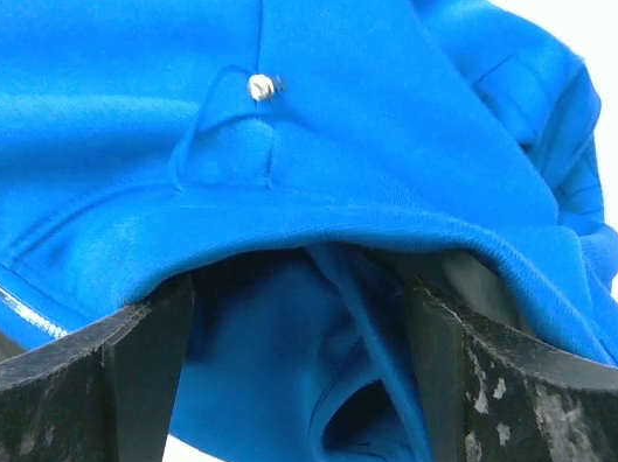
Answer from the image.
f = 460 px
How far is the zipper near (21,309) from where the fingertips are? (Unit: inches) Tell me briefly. The zipper near (21,309) lies roughly 3.6 in from the fingertips.
